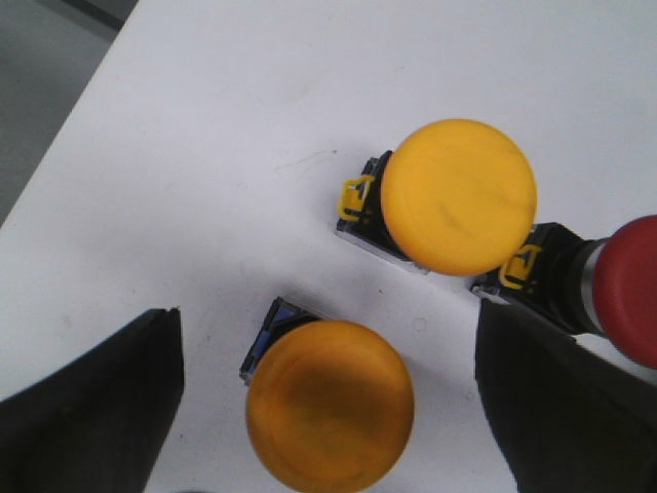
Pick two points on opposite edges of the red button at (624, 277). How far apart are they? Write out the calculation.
True size: about 3.1 cm
Edge pixels: (624, 226), (624, 352)
Size in the image = 352 - 226 = 126 px
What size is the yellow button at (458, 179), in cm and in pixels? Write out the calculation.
True size: about 3.7 cm
Edge pixels: (458, 119), (458, 274)
Size in the image = 274 - 119 = 155 px
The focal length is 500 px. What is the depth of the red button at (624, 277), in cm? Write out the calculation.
Distance from the camera = focal length * true size / size in the image = 500 * 3.1 / 126 = 12.3 cm
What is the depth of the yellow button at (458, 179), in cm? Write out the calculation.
Distance from the camera = focal length * true size / size in the image = 500 * 3.7 / 155 = 11.9 cm
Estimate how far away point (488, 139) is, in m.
0.12
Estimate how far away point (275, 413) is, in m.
0.11
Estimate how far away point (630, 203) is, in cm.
20.7
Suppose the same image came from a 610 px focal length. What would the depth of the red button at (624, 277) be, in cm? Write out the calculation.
Distance from the camera = focal length * true size / size in the image = 610 * 3.1 / 126 = 15.0 cm
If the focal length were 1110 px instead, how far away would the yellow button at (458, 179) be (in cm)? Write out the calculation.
Distance from the camera = focal length * true size / size in the image = 1110 * 3.7 / 155 = 26.5 cm
